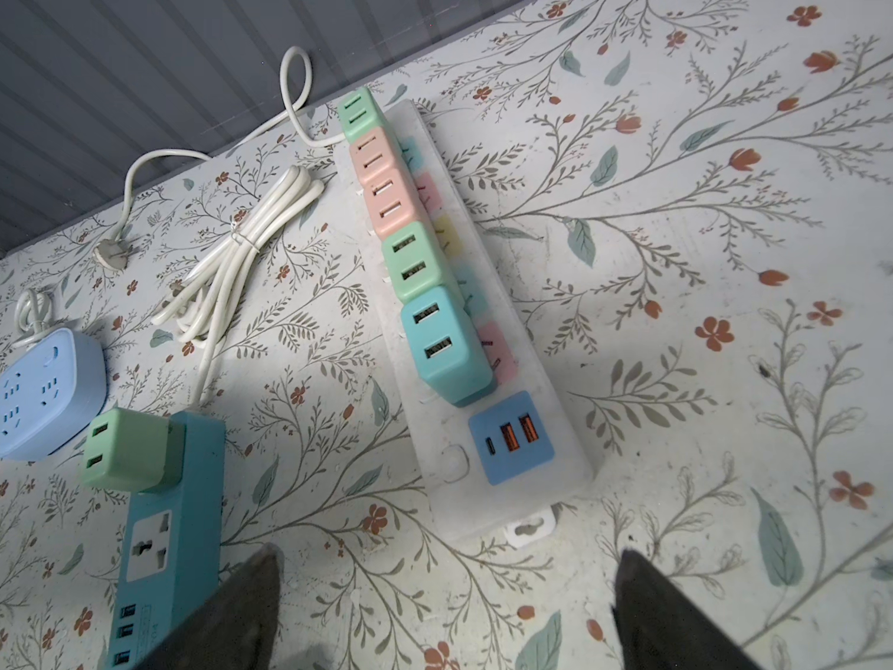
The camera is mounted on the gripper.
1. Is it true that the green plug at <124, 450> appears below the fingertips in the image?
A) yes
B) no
B
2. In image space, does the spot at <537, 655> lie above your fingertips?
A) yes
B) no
B
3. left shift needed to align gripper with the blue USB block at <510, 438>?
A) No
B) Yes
A
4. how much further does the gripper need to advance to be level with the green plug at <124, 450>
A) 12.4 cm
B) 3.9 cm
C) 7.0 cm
A
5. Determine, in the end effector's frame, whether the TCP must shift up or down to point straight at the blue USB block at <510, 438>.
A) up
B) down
B
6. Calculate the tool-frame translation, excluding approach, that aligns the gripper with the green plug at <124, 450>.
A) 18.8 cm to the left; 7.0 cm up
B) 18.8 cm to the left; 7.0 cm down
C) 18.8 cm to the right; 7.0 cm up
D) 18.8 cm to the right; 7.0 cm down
B
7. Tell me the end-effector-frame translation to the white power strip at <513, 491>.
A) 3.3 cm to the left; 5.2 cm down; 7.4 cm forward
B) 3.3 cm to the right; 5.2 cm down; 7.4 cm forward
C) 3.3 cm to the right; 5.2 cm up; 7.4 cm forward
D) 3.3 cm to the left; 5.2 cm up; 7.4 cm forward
B
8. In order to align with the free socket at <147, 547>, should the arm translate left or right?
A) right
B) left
B
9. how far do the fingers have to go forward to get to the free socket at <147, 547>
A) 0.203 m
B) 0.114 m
B
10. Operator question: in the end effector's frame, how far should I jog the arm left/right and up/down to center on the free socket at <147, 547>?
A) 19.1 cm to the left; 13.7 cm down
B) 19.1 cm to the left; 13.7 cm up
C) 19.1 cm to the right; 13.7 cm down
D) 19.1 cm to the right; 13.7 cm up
A
